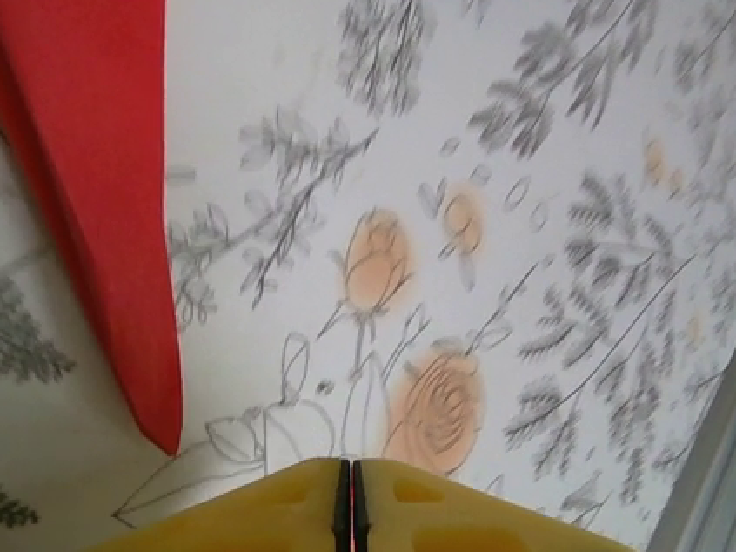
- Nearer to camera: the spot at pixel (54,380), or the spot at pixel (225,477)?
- The spot at pixel (54,380).
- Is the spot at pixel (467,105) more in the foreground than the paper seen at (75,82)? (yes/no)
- No.
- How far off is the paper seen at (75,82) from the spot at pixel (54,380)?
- About 1.5 inches.
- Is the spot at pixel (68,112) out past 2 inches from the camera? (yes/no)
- Yes.
